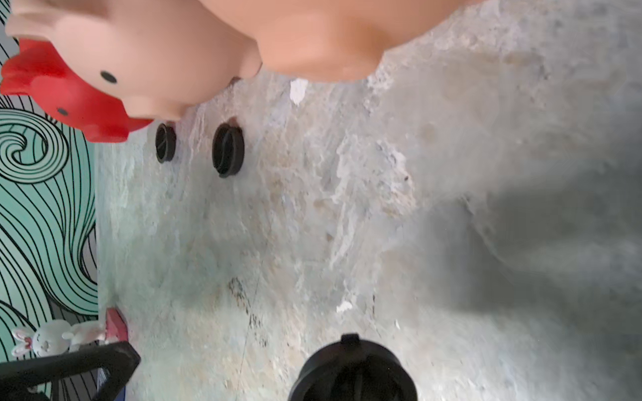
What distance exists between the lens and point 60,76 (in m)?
0.25

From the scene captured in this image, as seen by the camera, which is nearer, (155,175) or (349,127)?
(349,127)

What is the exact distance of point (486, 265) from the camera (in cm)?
11.5

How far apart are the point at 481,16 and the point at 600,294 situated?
0.306ft

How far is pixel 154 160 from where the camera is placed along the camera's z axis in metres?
0.36

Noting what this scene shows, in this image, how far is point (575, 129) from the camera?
0.10m

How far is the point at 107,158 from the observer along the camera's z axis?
525mm

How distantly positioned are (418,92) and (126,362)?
0.20 metres

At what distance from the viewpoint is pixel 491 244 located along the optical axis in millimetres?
114

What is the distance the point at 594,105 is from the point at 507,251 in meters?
0.05

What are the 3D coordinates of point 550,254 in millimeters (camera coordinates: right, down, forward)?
(73, 16, 101)

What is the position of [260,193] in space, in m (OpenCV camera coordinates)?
(-0.037, -0.004, 0.218)

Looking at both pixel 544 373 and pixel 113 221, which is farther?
pixel 113 221

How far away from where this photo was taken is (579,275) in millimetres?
95

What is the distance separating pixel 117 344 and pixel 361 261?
0.482 ft

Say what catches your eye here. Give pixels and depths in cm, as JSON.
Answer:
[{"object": "held plug", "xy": [310, 396], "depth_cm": 9.2}]

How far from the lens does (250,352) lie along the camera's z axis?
22.7 centimetres

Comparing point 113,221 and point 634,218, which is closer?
point 634,218
